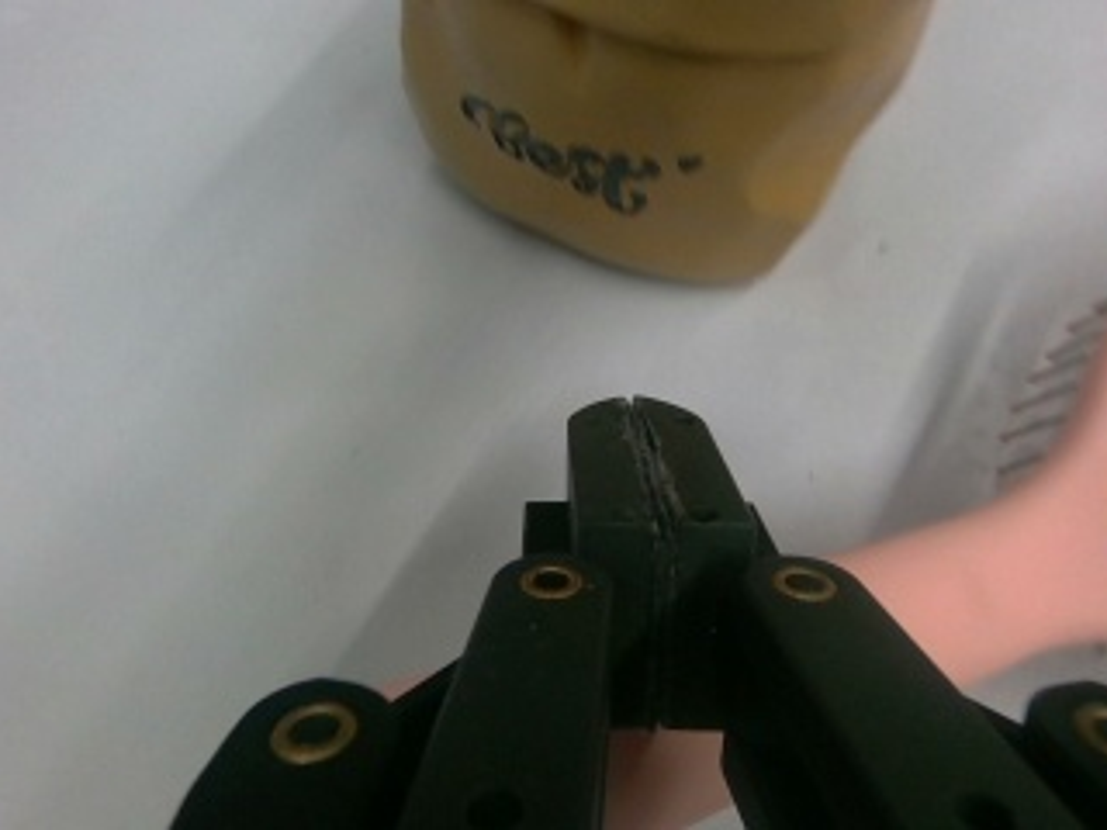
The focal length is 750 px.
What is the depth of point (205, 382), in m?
0.14
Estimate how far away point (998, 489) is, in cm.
12.8
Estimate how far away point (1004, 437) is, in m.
0.13
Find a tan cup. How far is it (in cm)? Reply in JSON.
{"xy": [641, 122], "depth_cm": 9.9}
